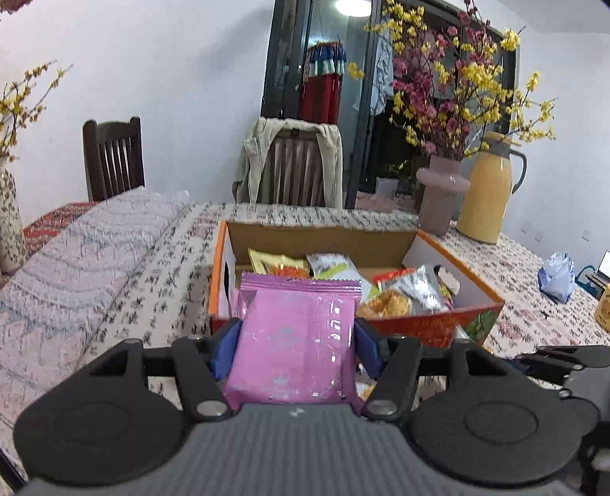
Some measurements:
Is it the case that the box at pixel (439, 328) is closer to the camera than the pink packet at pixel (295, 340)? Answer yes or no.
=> no
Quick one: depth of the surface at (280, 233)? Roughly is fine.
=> In this image, the depth of the surface at (280, 233) is roughly 43 centimetres.
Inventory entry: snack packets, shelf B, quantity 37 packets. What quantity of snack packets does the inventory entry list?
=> The entry lists 37 packets.
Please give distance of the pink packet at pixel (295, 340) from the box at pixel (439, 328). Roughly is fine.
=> From the pink packet at pixel (295, 340) to the box at pixel (439, 328) it is 21 centimetres.
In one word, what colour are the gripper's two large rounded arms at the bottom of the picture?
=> Black
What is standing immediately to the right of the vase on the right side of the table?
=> It is a yellow jug with a dark handle.
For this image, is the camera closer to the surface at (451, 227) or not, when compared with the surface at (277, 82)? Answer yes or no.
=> yes
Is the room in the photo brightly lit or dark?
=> The room is brightly lit.
